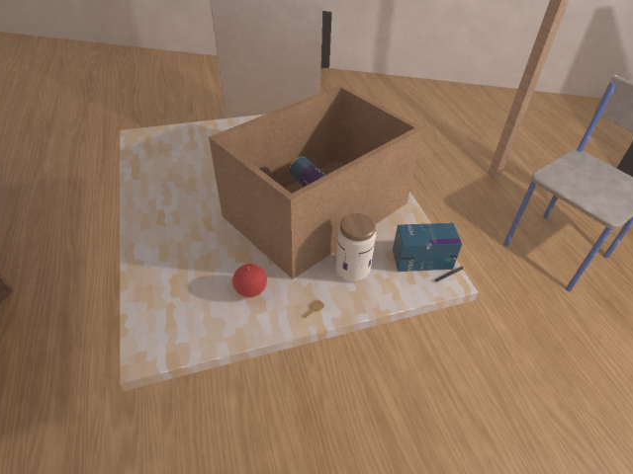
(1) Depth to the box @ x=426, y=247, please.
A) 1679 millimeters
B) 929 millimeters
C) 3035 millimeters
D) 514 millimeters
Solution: B
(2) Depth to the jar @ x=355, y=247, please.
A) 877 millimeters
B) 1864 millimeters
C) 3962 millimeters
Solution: A
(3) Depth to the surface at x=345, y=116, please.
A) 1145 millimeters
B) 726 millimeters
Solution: A
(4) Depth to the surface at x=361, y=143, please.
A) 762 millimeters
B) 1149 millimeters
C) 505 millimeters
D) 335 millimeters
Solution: B
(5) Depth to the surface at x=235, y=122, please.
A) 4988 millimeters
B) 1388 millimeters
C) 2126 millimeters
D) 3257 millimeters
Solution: B
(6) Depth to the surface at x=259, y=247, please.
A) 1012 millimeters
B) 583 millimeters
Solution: A
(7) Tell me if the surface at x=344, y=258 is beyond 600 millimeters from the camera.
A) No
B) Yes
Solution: B
